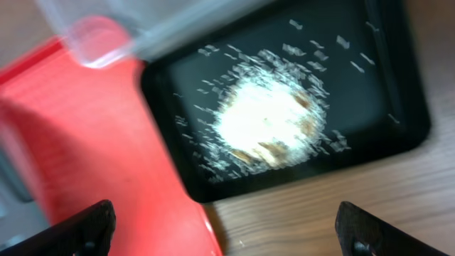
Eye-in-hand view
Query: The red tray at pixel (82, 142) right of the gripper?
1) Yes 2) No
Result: 2
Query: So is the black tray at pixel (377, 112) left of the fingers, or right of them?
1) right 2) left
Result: 1
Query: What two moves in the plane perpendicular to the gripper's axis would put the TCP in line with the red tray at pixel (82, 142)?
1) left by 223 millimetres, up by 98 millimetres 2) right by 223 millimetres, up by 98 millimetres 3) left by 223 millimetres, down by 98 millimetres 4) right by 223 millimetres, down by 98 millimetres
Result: 3
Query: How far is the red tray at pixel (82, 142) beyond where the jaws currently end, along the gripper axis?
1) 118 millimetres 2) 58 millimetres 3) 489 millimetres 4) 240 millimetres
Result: 4
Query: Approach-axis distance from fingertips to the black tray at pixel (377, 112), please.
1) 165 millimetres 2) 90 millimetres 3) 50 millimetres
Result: 1
